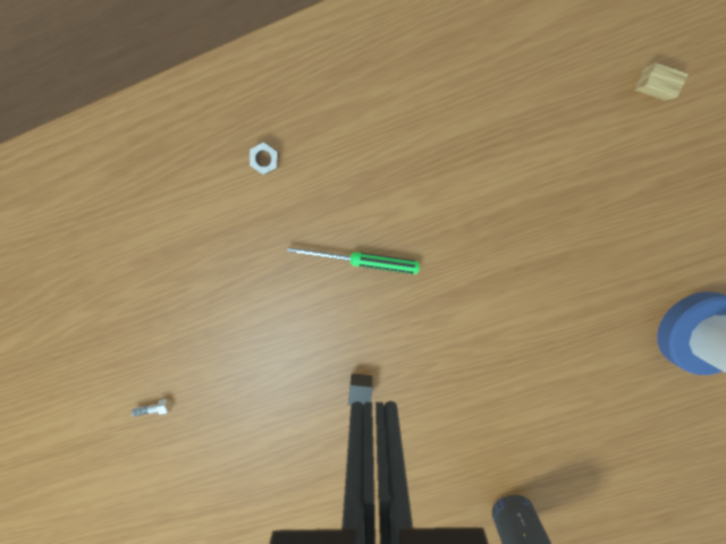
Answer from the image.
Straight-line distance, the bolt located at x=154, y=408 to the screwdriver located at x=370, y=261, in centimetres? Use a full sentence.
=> The bolt located at x=154, y=408 and the screwdriver located at x=370, y=261 sit about 31.1 cm from each other.
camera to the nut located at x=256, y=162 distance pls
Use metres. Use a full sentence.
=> In this image, the depth of the nut located at x=256, y=162 is roughly 0.356 m.
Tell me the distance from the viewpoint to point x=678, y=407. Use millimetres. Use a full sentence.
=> The range from the camera to point x=678, y=407 is 425 mm.
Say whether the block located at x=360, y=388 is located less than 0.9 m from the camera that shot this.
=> Yes
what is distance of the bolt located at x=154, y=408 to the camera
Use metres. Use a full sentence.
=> Relative to the camera, the bolt located at x=154, y=408 sits at a depth of 0.428 m.
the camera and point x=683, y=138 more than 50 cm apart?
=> No
